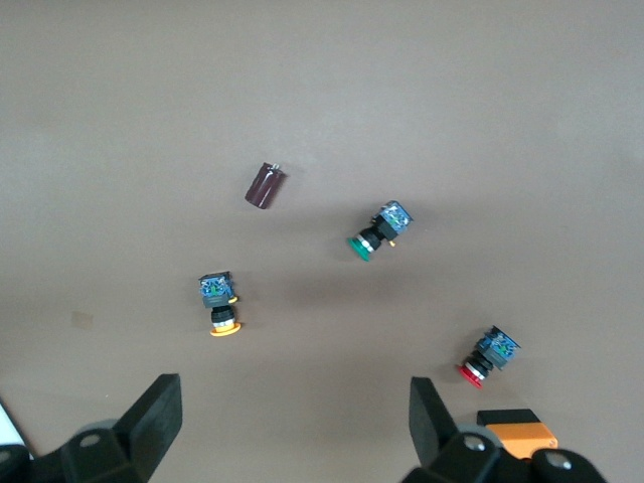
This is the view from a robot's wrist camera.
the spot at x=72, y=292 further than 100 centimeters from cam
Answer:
No.
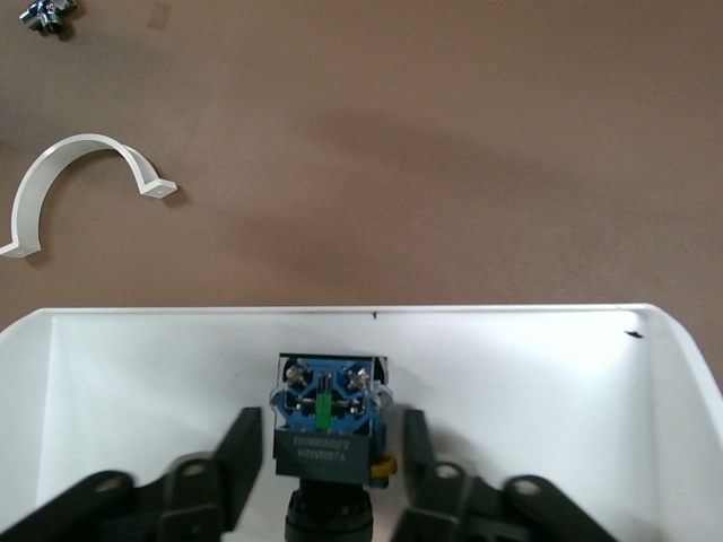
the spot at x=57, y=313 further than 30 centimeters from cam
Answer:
No.
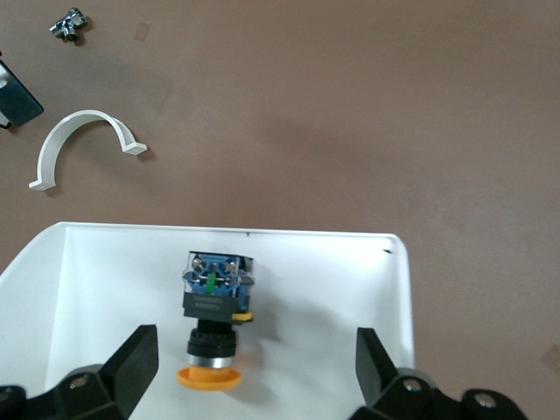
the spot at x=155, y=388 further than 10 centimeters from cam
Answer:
Yes.
